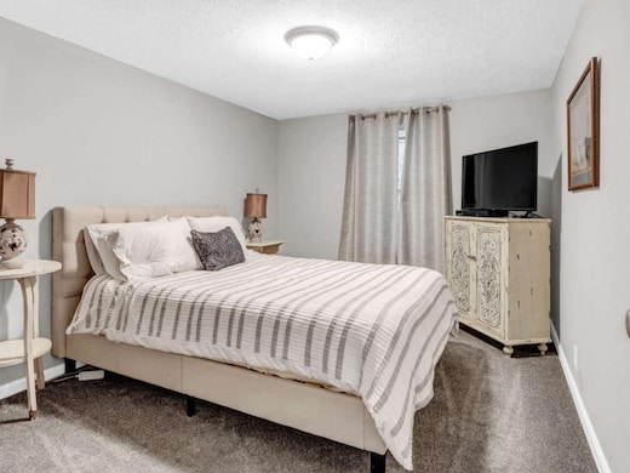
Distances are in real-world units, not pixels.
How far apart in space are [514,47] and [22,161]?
3505mm

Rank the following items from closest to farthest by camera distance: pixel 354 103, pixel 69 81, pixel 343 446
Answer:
1. pixel 343 446
2. pixel 69 81
3. pixel 354 103

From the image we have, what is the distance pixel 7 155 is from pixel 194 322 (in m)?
1.61

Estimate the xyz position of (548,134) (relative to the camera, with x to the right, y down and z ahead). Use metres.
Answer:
(2.29, -1.01, 3.92)

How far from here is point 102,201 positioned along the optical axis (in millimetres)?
2990

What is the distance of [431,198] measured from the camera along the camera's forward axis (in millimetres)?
4410

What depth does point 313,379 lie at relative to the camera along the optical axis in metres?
1.76

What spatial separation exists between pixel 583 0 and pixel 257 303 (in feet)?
8.20

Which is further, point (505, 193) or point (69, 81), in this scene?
point (505, 193)

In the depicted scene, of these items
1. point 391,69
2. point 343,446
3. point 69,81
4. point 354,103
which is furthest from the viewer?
point 354,103

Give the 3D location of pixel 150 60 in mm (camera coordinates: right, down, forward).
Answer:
(-1304, -1400, 3079)

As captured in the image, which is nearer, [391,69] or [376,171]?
[391,69]

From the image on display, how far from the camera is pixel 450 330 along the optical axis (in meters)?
2.95

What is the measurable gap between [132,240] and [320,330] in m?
1.61

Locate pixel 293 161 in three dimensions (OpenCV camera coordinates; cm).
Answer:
(-28, -99, 520)

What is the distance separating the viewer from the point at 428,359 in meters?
2.11

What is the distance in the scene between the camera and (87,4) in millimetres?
2245

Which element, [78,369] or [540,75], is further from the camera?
[540,75]

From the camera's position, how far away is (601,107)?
1.87m

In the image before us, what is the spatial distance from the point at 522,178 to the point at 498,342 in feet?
4.62

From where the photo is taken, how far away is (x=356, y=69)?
334 cm

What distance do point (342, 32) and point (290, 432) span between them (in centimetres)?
247

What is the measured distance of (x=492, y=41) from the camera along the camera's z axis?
2829 mm
